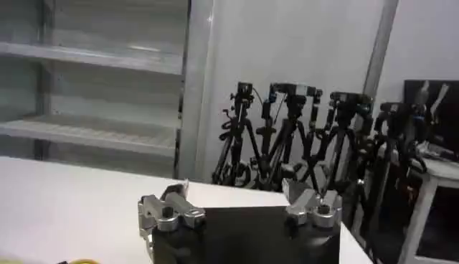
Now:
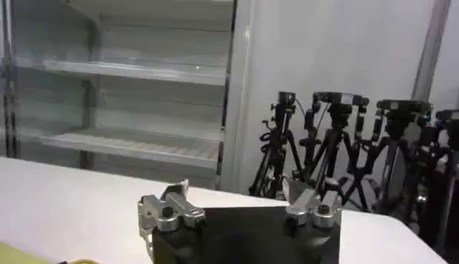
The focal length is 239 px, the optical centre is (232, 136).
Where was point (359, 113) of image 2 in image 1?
[314, 104]
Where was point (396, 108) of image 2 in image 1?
[345, 100]
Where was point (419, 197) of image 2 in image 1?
[359, 180]
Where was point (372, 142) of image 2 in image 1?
[325, 131]
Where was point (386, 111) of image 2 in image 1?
[337, 102]
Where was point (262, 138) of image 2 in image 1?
[223, 127]
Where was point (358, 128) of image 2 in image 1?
[313, 118]
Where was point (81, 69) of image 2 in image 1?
[28, 52]
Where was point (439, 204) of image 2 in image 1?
[377, 186]
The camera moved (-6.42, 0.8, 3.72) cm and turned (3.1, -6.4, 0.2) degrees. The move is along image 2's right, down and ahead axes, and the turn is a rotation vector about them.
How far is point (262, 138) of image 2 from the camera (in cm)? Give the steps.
Match in image 1: (223, 127)
Lens distortion: small
Without the rotation = (223, 127) rotated by (-3.1, 6.4, -0.2) degrees = (250, 140)
Disparity in x = 250 − 262 = -12 px
Pixels from centre = 250 − 232 = 18 px
Depth = (focal length × move right − pixels from centre × move ahead) / disparity = (239 × (-6.42) − 18 × 3.72) / (-12) = (-1534.38 − 66.96) / (-12) = -1601.34 / (-12) = 133.4 cm
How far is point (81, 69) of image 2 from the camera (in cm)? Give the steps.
Match in image 1: (28, 52)
Lens distortion: small
Without the rotation = (28, 52) rotated by (-3.1, 6.4, -0.2) degrees = (73, 73)
Disparity in x = 73 − 81 = -8 px, too small to triangulate
Depth ≈ 105.5 cm
